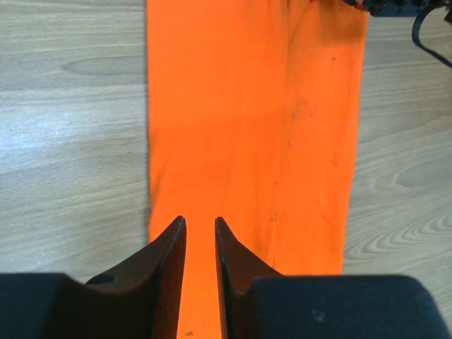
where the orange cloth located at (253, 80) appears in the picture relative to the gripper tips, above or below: above
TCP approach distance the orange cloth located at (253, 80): 156 mm
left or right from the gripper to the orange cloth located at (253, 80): right
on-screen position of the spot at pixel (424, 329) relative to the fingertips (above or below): below
